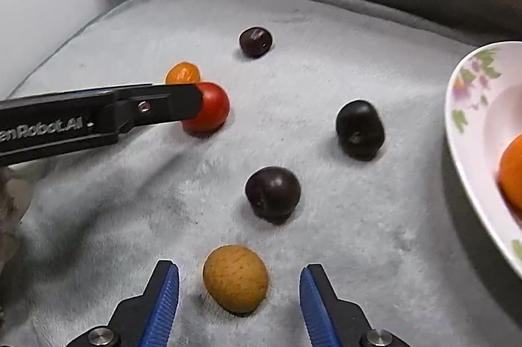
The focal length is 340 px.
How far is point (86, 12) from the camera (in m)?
0.364
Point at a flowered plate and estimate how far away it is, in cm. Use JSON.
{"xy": [473, 111], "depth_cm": 13.7}
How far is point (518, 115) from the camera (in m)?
0.143
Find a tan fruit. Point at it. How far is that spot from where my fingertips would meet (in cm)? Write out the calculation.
Where the fingertips would meet: at (238, 278), depth ≈ 12.9 cm
Tan fruit: at (234, 286), depth ≈ 12.5 cm
Ahead = object depth − fingertip depth = 12.5 − 12.9 = -0.4 cm
Right of the fingertips ≈ -0.1 cm
Down from the fingertips ≈ 0.2 cm
Straight-line distance = √(ahead² + right² + down²) = √((-0.4)² + (-0.1)² + 0.2²) = 0.5 cm
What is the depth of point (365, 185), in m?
0.155
